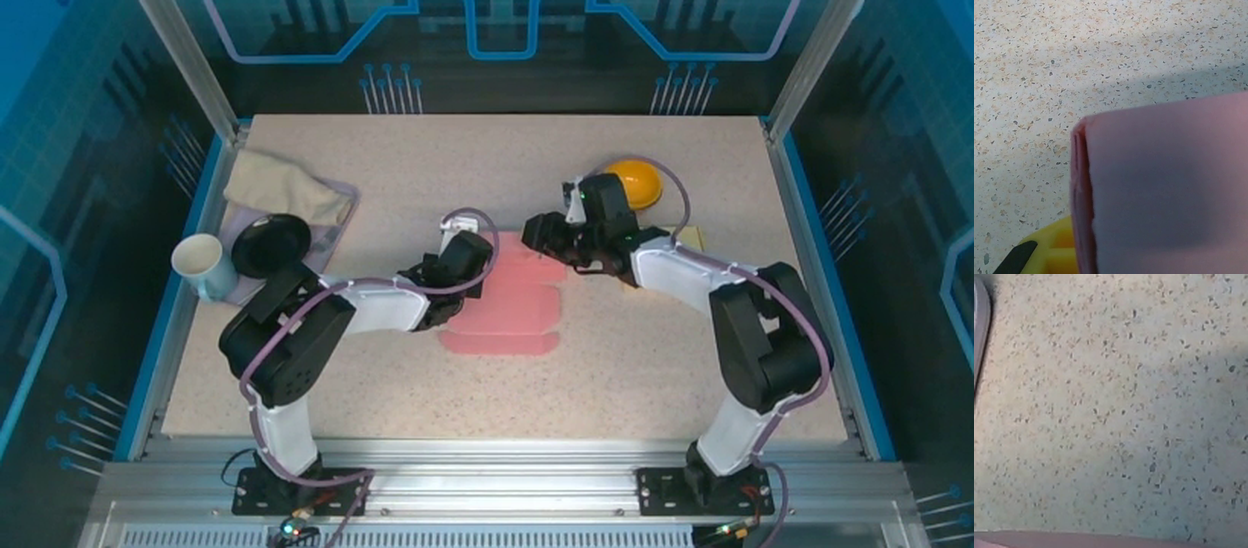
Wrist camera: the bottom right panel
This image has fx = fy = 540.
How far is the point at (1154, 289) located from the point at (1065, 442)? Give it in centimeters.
It's about 10.3 centimeters.
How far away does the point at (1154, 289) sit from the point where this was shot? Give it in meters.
Maybe 0.282 meters.
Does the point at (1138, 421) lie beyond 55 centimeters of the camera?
no
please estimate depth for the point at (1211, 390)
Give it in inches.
Depth: 9.4 inches.
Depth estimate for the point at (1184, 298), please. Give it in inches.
Close to 10.3 inches.
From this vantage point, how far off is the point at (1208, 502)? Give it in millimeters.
Maybe 228 millimeters.
